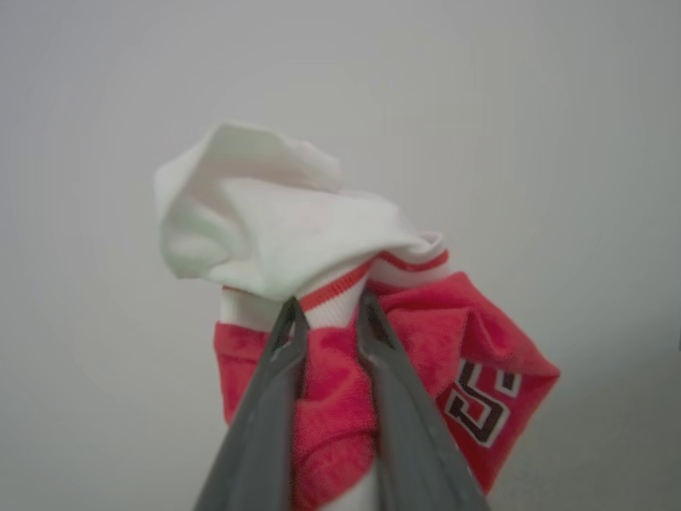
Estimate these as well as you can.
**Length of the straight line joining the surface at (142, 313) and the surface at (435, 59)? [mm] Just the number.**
541

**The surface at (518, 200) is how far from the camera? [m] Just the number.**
0.528

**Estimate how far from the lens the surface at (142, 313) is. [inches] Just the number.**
19.1

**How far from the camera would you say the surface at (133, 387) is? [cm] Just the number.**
48.9

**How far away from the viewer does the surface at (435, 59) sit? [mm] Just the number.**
473

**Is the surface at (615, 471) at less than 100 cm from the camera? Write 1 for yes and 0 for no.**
1

